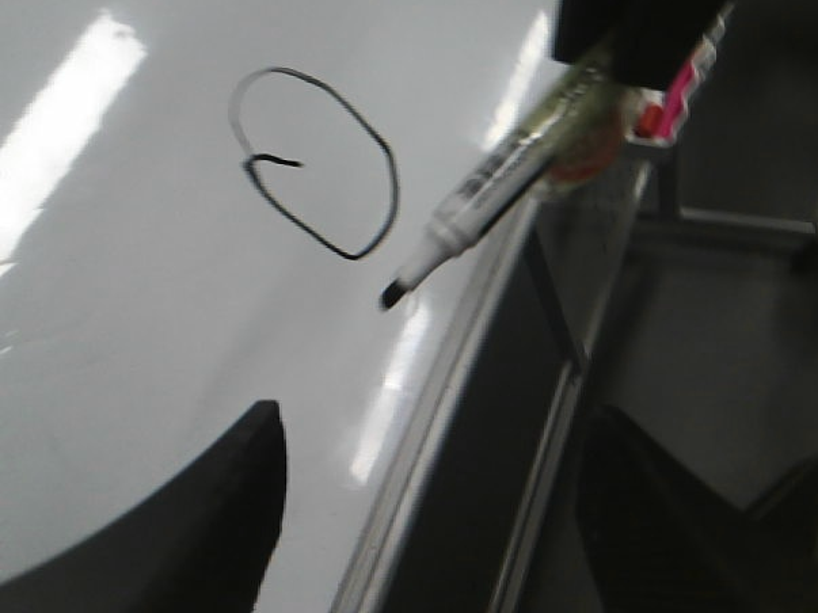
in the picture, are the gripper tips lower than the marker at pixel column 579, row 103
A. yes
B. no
A
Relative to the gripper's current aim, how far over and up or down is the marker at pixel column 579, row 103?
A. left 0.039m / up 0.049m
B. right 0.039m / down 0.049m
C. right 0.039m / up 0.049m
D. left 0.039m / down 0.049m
C
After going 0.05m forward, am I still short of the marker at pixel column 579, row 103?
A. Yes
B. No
A
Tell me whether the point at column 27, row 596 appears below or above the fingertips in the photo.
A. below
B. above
A
